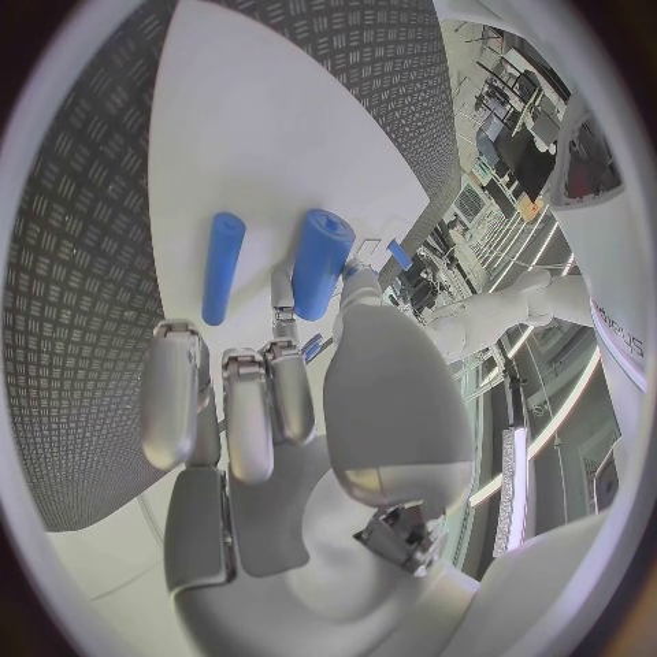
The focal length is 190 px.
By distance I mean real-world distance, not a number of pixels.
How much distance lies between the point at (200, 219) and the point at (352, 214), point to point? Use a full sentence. The direct distance between the point at (200, 219) and the point at (352, 214) works out to 5 inches.
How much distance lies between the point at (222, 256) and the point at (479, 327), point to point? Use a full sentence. The direct distance between the point at (222, 256) and the point at (479, 327) works out to 19 inches.
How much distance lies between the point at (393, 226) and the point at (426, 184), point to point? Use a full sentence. The direct distance between the point at (393, 226) and the point at (426, 184) works out to 3 inches.
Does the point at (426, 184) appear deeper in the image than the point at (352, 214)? Yes.
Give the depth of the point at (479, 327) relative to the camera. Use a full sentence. The estimated depth of the point at (479, 327) from the camera is 13 inches.
